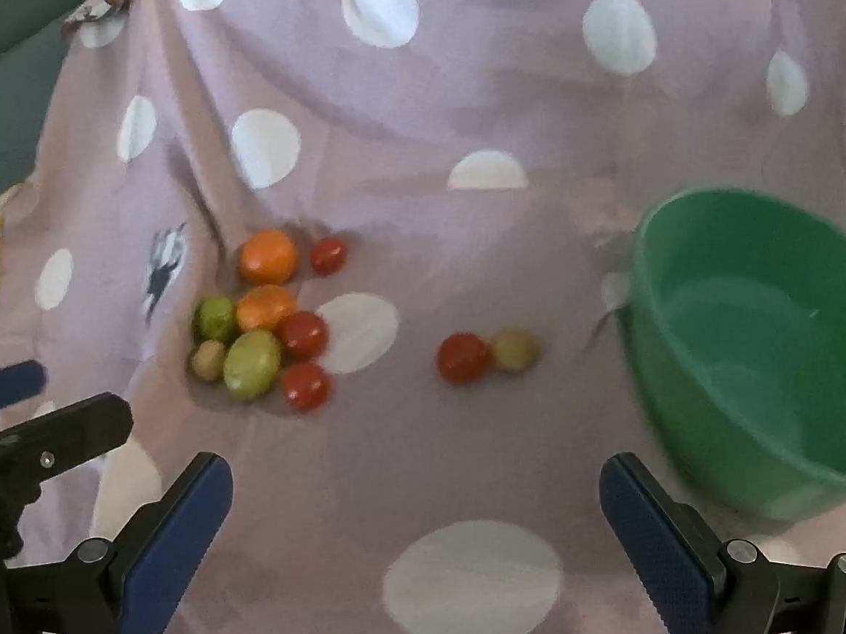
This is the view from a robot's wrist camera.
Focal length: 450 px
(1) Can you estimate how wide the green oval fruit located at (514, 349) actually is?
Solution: About 2.6 cm
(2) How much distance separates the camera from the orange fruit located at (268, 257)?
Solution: About 32.1 cm
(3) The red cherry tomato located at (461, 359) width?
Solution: About 3.0 cm
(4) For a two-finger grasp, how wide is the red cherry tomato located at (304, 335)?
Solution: About 3.0 cm
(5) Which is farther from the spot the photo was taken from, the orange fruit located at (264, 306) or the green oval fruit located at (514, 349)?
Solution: The orange fruit
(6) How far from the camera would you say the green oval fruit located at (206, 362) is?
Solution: About 26.9 cm
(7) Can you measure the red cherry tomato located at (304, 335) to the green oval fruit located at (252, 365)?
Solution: About 3.7 cm
